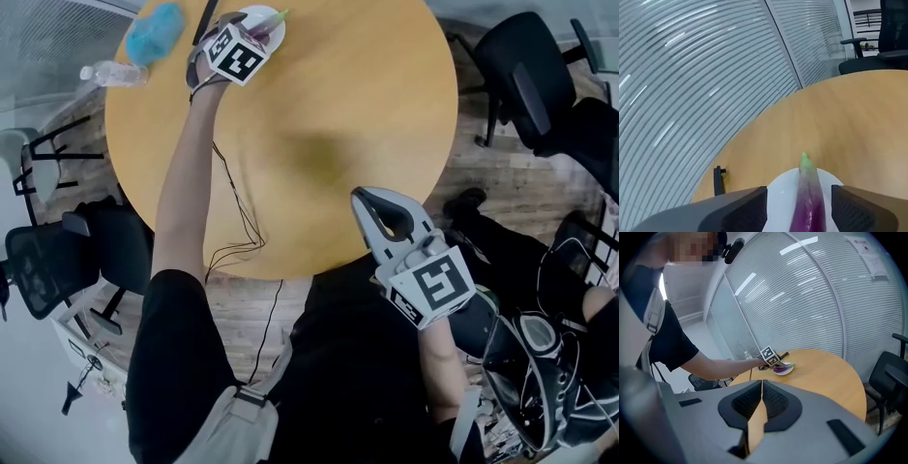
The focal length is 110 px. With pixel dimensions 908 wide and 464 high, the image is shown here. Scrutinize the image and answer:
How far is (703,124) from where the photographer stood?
1.285 feet

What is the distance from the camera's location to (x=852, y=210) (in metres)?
0.04

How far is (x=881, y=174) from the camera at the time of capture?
0.10 meters

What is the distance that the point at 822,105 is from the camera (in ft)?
0.92

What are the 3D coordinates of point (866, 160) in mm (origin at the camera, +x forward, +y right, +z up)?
(125, 157, -69)

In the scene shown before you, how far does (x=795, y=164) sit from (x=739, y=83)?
0.37 meters

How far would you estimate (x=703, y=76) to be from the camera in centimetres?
38.2

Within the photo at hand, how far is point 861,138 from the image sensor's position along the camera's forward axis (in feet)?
0.51

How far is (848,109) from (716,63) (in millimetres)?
438

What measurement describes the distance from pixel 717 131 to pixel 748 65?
282 mm

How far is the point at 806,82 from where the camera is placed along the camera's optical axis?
2.293 ft

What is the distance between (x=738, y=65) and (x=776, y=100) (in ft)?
0.80

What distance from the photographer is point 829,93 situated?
0.30 meters

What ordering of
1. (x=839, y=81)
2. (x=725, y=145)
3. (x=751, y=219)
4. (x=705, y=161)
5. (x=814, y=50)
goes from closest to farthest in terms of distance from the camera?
(x=751, y=219) → (x=839, y=81) → (x=705, y=161) → (x=725, y=145) → (x=814, y=50)

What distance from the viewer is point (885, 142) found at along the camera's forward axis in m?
0.12

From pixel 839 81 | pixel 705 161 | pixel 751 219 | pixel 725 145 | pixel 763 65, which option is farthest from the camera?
pixel 763 65

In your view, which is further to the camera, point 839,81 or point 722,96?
point 722,96

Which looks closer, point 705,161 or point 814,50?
point 705,161

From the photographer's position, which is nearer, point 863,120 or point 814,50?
point 863,120

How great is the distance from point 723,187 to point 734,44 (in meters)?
0.47

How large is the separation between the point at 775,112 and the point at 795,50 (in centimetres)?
44.3

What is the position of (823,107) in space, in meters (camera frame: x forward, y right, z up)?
(0.273, 0.154, 0.025)

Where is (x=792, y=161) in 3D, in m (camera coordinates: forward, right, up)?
(0.208, 0.054, -0.090)
